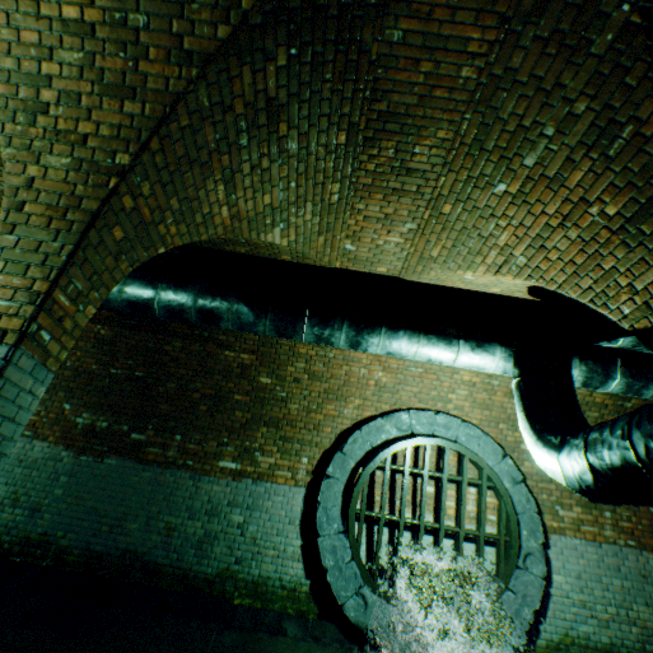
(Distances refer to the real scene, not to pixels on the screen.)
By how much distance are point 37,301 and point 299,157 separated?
8.21 feet

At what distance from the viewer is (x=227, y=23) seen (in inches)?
101

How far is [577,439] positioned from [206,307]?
168 inches

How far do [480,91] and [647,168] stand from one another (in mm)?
1323

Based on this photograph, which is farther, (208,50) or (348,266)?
(348,266)

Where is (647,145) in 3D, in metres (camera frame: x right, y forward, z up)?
(2.23, 2.86, 1.27)

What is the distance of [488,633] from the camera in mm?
5997

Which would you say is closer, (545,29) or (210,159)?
(545,29)

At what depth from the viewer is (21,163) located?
2.76 metres

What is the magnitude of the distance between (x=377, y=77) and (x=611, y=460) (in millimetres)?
3450

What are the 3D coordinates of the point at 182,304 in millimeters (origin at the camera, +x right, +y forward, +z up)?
(-1915, 5307, 300)

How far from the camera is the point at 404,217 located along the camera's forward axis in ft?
14.9

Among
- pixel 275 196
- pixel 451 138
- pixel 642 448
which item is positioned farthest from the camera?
pixel 275 196

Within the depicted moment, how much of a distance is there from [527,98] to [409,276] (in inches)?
104

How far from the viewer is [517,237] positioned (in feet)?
13.5

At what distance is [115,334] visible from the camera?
710cm

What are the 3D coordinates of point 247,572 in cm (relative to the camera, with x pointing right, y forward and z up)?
(-119, 629, -363)

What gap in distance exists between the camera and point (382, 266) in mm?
5412

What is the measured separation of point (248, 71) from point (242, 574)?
6.55 metres

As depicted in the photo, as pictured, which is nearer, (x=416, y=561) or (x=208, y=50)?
(x=208, y=50)

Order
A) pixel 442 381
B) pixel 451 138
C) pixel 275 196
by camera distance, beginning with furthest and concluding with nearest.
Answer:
pixel 442 381 → pixel 275 196 → pixel 451 138

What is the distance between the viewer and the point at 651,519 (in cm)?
709

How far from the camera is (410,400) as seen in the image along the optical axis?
721 centimetres
